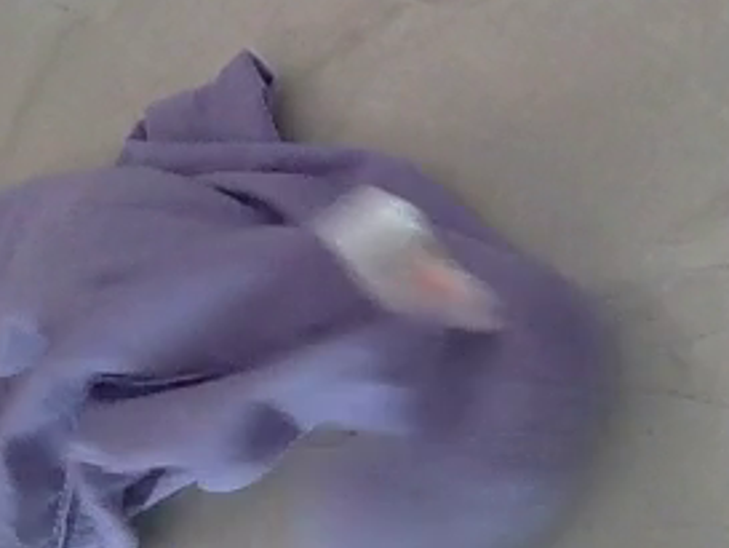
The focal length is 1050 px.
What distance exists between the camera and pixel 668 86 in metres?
0.28

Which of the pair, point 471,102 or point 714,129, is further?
point 471,102

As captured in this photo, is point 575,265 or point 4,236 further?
point 4,236

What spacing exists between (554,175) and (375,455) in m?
0.09

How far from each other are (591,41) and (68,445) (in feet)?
0.61

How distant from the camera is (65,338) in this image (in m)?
0.30

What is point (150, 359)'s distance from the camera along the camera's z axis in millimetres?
281

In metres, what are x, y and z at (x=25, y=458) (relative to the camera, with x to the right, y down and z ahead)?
(-0.098, 0.053, 0.307)

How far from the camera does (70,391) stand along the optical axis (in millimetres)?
293

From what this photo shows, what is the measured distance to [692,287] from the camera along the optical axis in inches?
10.37

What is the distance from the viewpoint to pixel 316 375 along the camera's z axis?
0.26m

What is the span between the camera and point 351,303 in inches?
10.67

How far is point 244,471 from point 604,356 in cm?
9.5

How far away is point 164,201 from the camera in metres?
0.32

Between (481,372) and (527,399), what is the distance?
0.49 inches

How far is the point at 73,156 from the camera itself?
1.431 ft

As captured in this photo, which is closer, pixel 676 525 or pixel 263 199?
pixel 676 525

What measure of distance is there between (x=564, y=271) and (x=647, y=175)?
3.3 cm

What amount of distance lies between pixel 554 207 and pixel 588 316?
4.6cm

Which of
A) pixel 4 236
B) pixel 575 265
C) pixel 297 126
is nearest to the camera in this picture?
pixel 575 265

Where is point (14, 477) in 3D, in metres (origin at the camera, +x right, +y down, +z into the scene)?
(-0.102, 0.059, 0.309)

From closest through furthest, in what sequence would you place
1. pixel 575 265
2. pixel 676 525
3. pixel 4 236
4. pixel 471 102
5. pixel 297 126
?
pixel 676 525
pixel 575 265
pixel 471 102
pixel 297 126
pixel 4 236

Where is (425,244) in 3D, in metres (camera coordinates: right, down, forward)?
(0.014, -0.007, 0.244)
